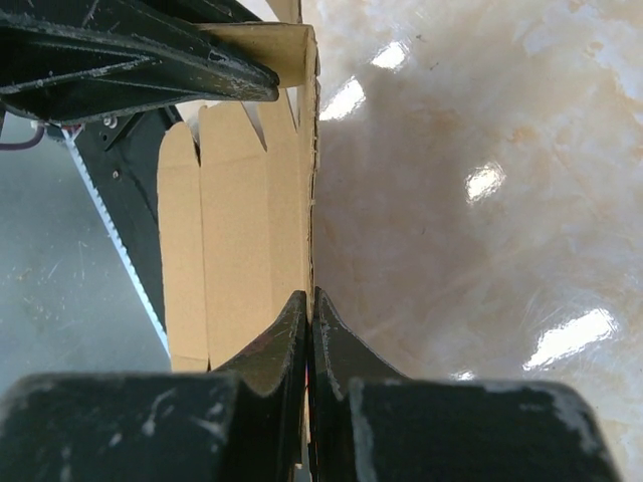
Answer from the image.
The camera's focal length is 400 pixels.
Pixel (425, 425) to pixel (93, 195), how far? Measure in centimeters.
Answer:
Approximately 46.7 cm.
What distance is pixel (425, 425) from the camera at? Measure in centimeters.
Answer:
Maybe 3.1 cm.
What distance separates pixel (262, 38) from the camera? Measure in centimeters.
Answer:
Depth: 11.3 cm.
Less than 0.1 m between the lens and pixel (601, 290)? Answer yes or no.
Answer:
no
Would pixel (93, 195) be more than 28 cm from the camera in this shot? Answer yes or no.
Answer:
yes
